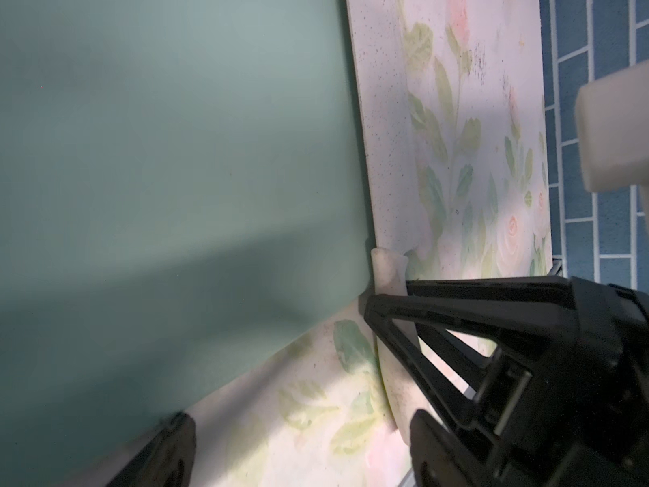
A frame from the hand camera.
I'm trying to figure out if the spot at [535, 65] or the spot at [460, 137] is closer to the camera. Which?

The spot at [460, 137].

How far into the scene is the spot at [33, 285], counting from the camera?

Approximately 6.5 centimeters.

Work out whether the spot at [402, 182] or the spot at [319, 305] is the more distant one.

The spot at [402, 182].

Depth reading at the spot at [0, 406]?

Approximately 6.0 centimeters.

Please report the distance between the lens and the spot at [244, 290].

Approximately 10.4 centimeters.

